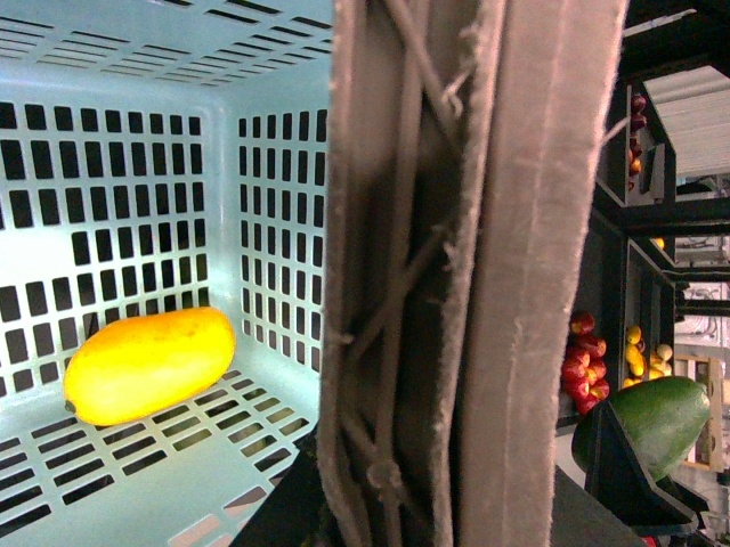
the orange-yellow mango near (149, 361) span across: 62 mm
